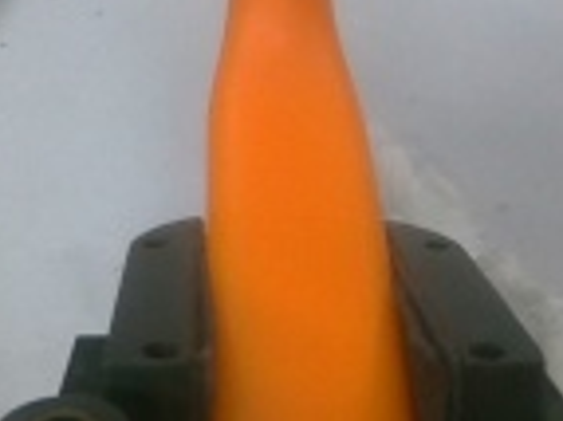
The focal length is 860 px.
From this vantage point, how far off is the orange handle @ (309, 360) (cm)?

8.4 centimeters

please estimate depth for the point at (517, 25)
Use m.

0.201 meters

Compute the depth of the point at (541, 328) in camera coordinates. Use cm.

16.1 centimeters

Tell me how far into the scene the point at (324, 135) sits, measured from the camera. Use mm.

96 millimeters

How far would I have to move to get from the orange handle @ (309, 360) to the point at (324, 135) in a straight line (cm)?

2.6 centimeters

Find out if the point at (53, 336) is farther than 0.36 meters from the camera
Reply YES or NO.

NO

